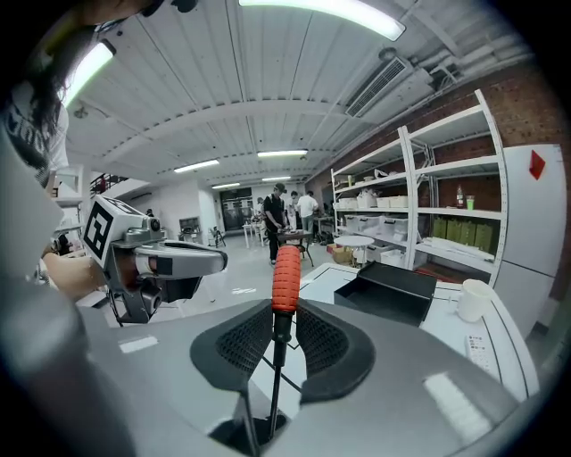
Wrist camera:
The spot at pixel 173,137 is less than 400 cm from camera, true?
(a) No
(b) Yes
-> b
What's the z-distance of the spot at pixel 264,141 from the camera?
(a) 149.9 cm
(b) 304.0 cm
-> b
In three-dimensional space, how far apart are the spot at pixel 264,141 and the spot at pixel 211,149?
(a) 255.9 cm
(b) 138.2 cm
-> b
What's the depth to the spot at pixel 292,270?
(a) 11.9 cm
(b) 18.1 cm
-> a
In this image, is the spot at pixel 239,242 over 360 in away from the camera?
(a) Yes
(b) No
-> b
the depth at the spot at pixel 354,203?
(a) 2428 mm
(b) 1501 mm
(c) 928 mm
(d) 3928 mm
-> a
